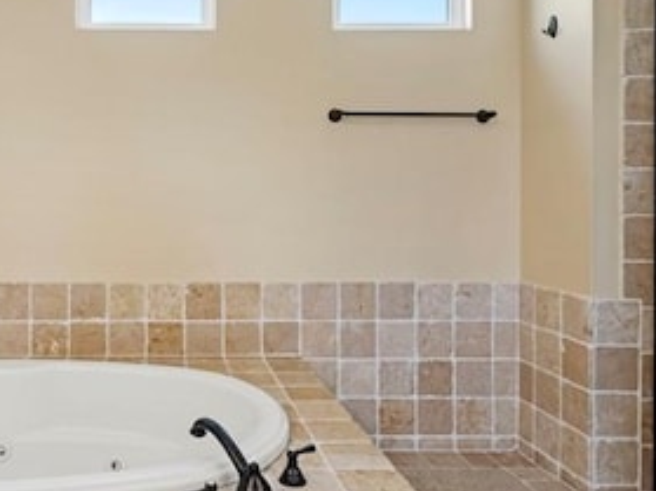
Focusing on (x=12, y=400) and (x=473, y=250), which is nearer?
(x=12, y=400)

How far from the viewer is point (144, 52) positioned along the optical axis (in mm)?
2591

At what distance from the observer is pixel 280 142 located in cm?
274

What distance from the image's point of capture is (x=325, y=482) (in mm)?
1597

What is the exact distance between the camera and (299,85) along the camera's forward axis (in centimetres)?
274

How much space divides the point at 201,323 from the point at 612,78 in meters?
1.58

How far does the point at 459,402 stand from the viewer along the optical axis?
2.96 metres

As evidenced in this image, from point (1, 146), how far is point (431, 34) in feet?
5.44

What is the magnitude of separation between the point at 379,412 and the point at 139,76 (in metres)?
1.54

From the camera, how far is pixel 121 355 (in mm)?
2600

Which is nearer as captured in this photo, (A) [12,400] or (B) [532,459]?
(A) [12,400]

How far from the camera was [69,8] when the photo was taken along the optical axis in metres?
2.51

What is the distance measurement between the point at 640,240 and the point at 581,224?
0.56ft

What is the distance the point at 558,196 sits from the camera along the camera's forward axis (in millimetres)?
2726

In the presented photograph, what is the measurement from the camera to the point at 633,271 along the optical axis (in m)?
2.59

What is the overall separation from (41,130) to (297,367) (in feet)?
4.13

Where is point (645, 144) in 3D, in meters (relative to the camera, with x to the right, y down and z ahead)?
(0.96, -0.33, 2.57)

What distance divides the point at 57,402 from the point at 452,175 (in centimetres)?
166

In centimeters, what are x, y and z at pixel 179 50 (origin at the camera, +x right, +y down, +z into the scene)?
(-55, -72, 262)

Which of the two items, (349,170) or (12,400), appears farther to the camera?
(349,170)

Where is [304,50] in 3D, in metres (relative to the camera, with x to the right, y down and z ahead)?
(-0.10, -0.73, 2.74)
